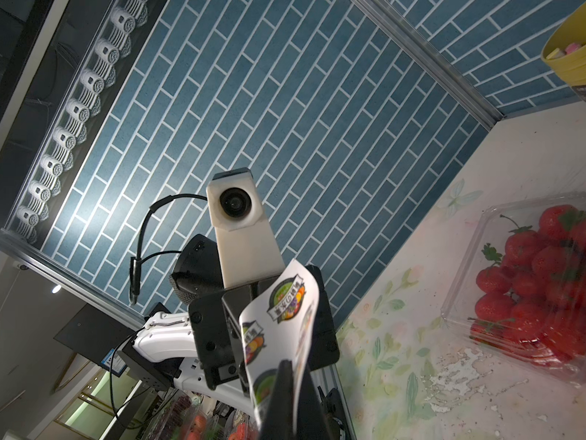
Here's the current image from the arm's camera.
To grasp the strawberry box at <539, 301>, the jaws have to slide right.
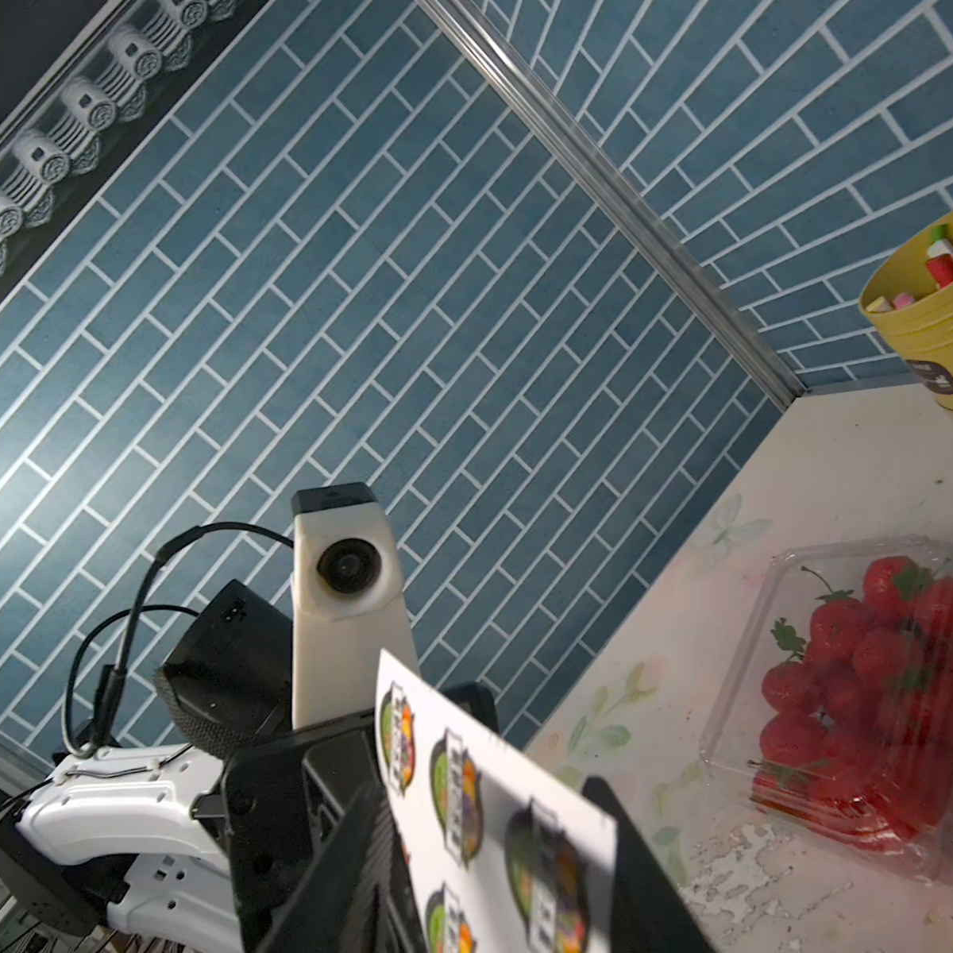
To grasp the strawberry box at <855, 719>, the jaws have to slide right.
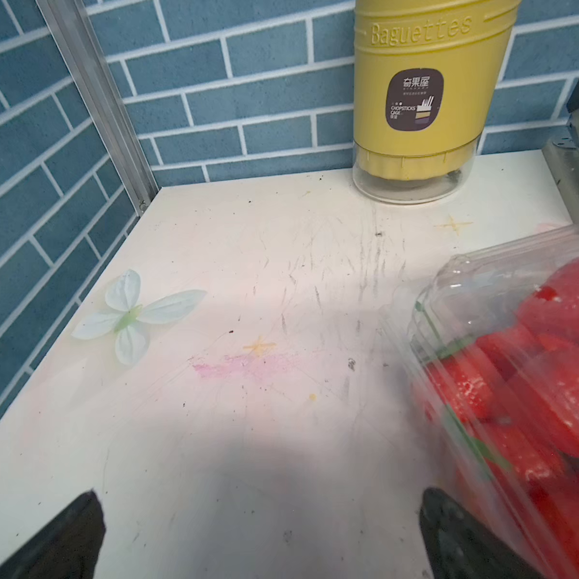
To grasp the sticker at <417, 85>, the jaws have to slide right.
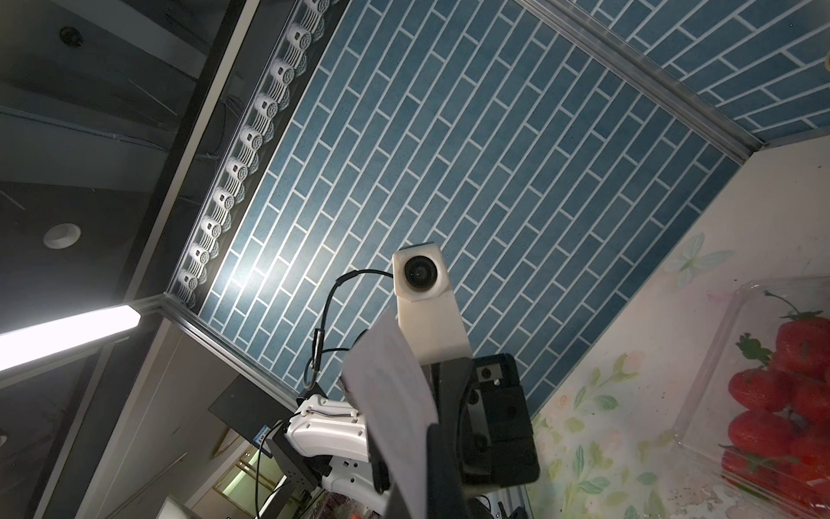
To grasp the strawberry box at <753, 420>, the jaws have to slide right.
